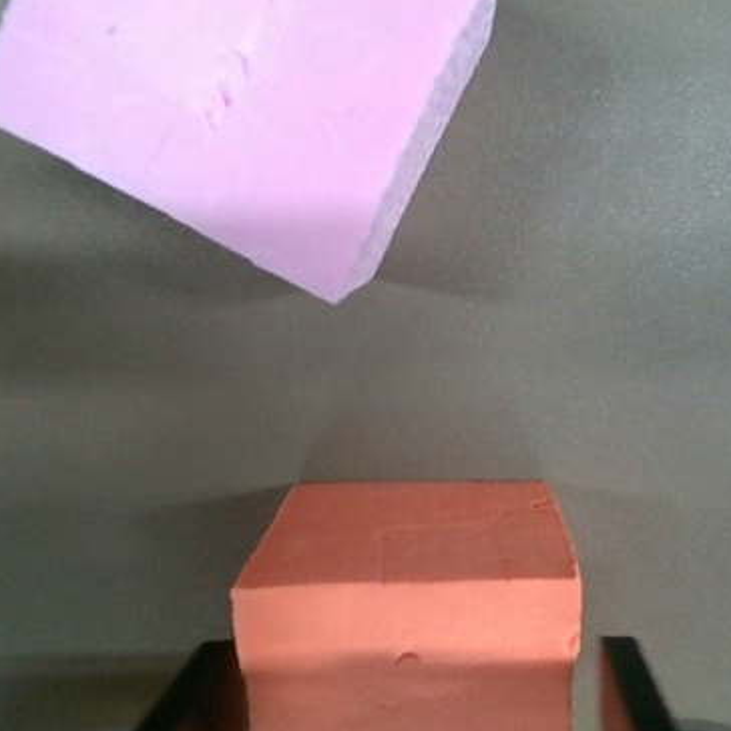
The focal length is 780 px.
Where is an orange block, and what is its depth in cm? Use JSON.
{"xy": [410, 611], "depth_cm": 13.6}
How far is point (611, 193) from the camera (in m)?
0.178
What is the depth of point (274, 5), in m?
0.113
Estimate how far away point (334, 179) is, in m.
0.118
